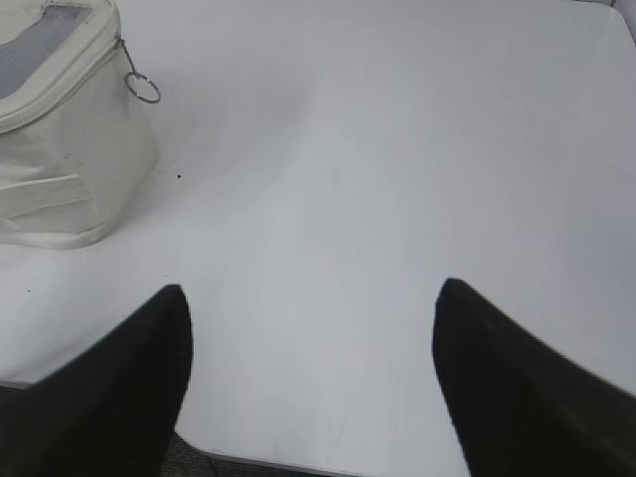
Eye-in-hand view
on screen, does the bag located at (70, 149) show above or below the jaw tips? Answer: In the image, the bag located at (70, 149) is above the jaw tips.
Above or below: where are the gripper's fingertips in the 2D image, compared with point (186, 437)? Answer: In the 2D image, the gripper's fingertips are above point (186, 437).
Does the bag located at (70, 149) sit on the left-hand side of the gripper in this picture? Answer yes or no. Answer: Yes
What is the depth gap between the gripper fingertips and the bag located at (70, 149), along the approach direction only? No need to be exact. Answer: About 0.22 m along the axis.
